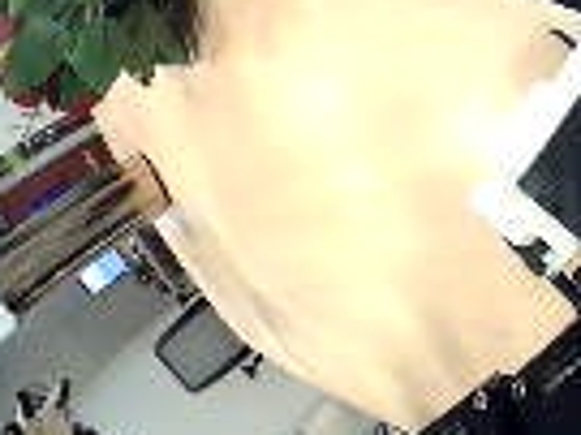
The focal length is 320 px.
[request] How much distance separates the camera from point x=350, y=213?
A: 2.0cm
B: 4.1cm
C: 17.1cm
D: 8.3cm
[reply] C
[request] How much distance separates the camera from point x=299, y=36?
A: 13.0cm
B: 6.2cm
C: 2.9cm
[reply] A
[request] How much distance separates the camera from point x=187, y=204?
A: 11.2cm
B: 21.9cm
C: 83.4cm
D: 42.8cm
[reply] D
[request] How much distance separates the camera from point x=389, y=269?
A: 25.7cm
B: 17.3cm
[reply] B
